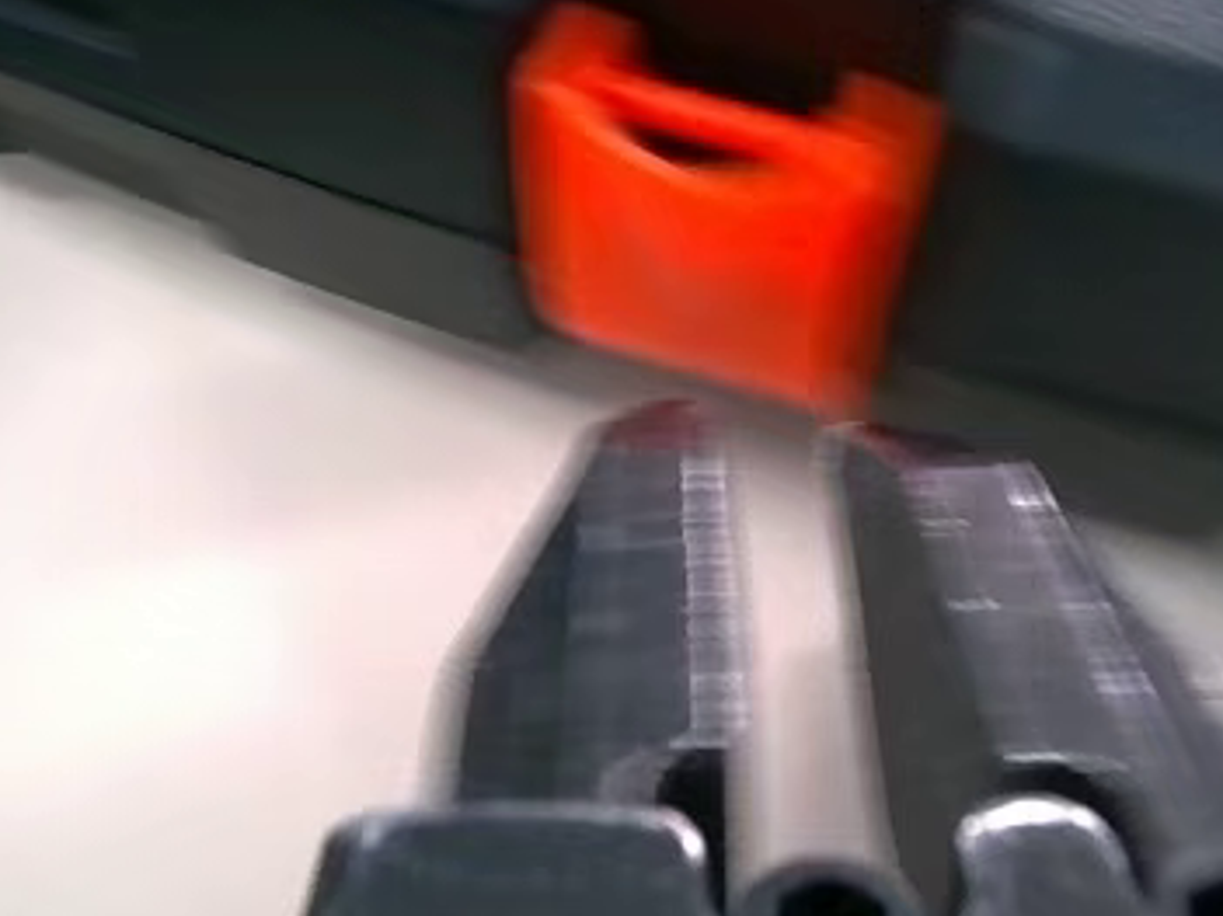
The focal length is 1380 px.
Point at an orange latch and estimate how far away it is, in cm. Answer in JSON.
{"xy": [716, 238], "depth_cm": 11.0}
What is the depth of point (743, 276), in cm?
11.2
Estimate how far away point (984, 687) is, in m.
0.068
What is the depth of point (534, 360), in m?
0.157
